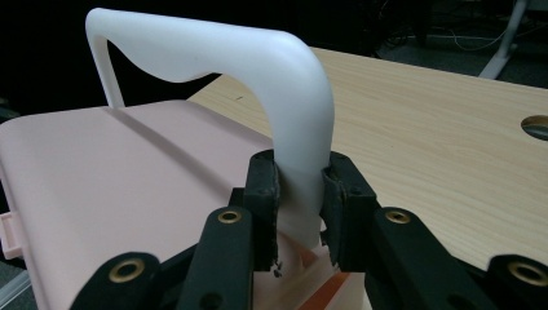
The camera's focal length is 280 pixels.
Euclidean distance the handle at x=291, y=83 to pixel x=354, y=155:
32.3 cm
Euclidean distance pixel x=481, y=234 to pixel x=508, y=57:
158.6 cm
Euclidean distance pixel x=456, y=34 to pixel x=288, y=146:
206.3 cm
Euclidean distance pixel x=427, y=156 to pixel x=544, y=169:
11.6 cm
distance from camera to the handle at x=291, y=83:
7.7 cm
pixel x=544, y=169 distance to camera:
31.1 cm
